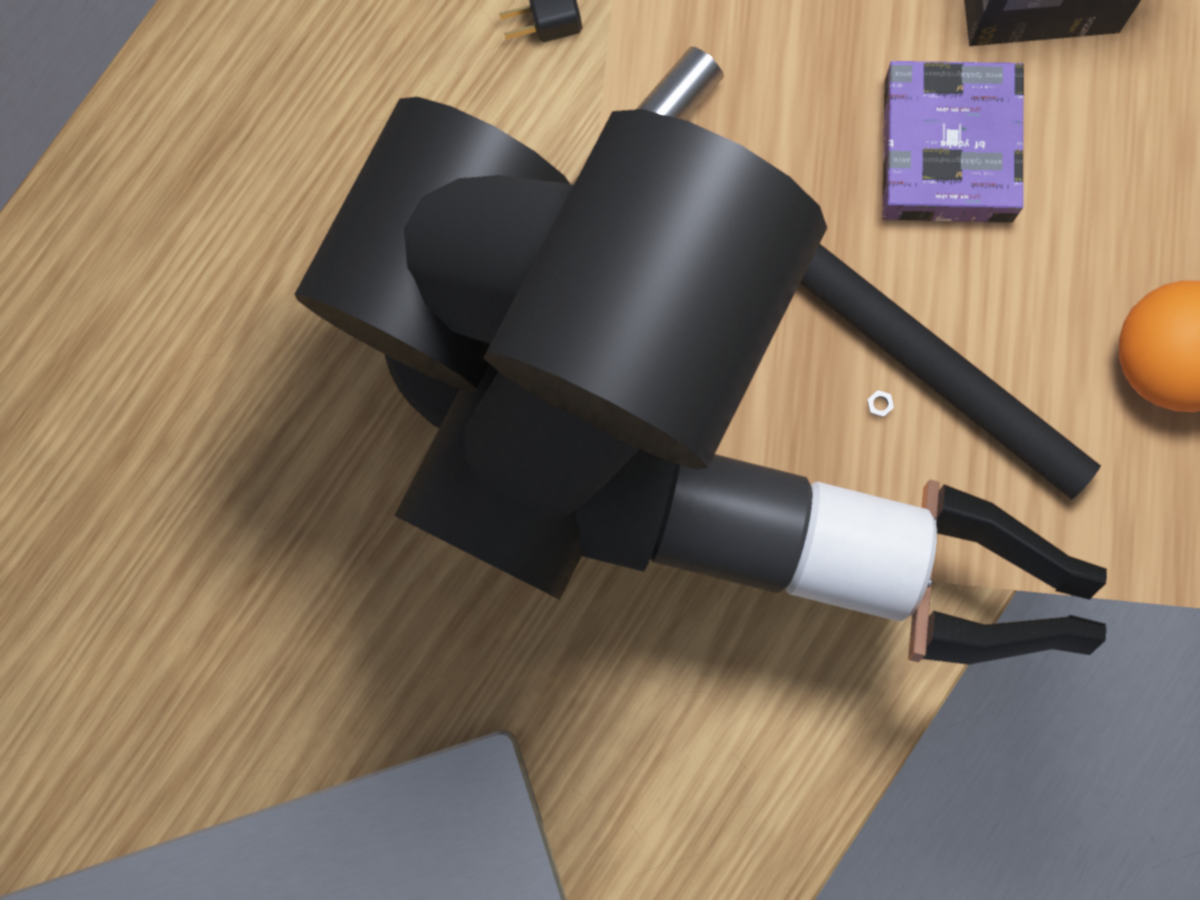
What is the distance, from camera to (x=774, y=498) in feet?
2.35

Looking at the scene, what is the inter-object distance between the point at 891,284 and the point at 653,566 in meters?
0.21

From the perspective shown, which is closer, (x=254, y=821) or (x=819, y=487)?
(x=819, y=487)

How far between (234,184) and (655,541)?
0.37 meters

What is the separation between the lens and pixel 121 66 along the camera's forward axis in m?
0.91

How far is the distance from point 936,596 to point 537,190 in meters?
0.37

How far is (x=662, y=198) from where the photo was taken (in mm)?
511

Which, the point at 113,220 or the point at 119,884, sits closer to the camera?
the point at 119,884

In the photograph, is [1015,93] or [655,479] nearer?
[655,479]

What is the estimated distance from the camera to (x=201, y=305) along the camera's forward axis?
886 millimetres

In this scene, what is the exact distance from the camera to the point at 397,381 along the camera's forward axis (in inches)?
32.98

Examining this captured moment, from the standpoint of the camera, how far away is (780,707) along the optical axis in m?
0.83

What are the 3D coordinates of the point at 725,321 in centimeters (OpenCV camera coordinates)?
(4.3, -4.4, 51.5)

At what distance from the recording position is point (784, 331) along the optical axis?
861 mm

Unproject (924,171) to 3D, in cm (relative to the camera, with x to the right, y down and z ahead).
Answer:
(18.1, -15.5, 83.9)

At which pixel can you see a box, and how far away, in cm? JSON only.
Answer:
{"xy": [953, 141], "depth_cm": 84.1}

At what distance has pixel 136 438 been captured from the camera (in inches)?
34.52

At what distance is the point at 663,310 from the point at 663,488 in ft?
0.69
